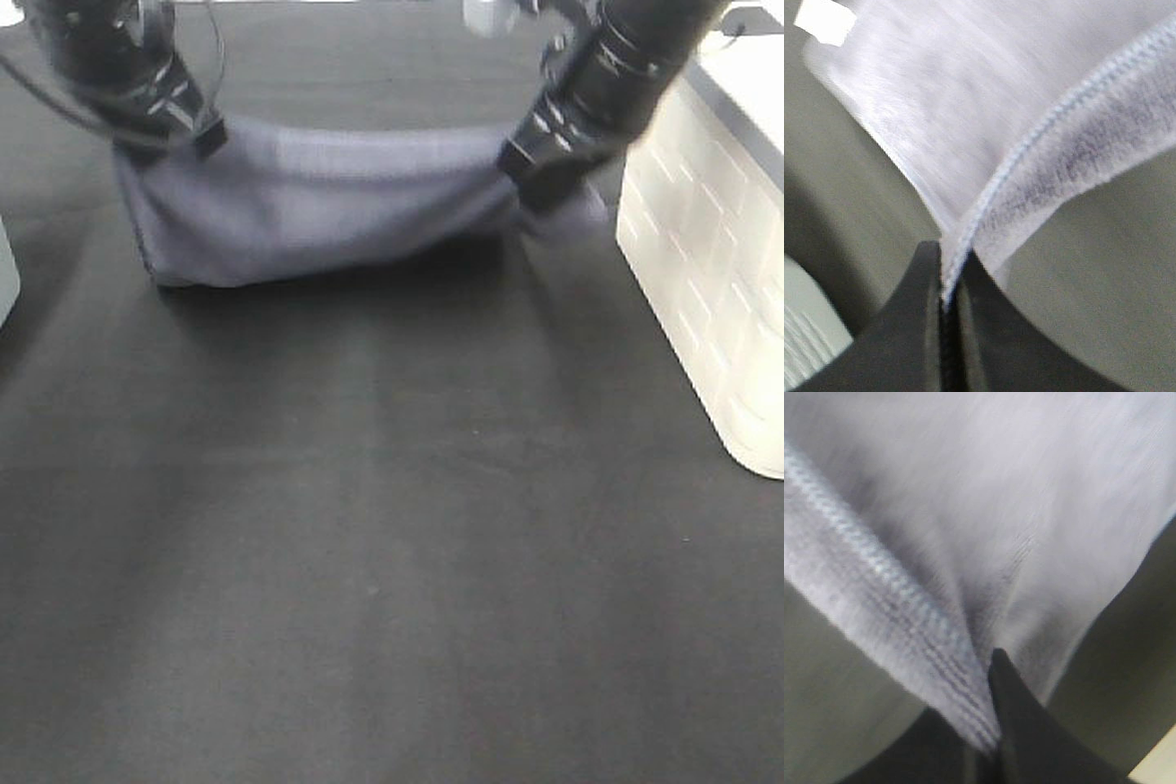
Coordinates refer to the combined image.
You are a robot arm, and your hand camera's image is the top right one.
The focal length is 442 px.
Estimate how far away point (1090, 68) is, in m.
0.268
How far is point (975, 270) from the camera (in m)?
0.098
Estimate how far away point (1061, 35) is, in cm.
27.3
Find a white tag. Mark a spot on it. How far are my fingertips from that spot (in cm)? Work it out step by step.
Where the fingertips would meet: at (939, 273), depth ≈ 12.1 cm
White tag: at (826, 17), depth ≈ 32.2 cm
Ahead = object depth - fingertip depth = 32.2 - 12.1 = 20.1 cm
Right of the fingertips ≈ -8.2 cm
Down from the fingertips ≈ -13.3 cm
Straight-line distance = sqrt(ahead^2 + right^2 + down^2) = sqrt(20.1^2 + (-8.2)^2 + (-13.3)^2) = 25.5 cm
